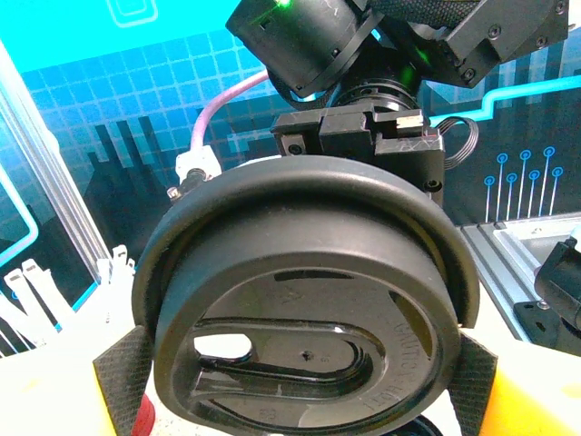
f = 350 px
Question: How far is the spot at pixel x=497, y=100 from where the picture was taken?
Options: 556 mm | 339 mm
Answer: 556 mm

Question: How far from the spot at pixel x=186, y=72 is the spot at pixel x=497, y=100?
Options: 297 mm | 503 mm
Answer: 503 mm

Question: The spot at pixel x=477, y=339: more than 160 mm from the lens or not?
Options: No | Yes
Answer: No

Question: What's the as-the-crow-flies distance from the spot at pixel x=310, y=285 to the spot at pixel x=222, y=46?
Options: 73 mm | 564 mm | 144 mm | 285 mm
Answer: 564 mm

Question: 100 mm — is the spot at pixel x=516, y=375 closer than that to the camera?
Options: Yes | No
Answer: Yes

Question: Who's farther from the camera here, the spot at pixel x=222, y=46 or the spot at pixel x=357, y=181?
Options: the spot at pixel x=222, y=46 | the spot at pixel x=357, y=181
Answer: the spot at pixel x=222, y=46

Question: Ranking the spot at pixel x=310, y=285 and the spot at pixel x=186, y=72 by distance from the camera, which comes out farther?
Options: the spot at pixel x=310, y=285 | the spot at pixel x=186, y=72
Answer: the spot at pixel x=186, y=72

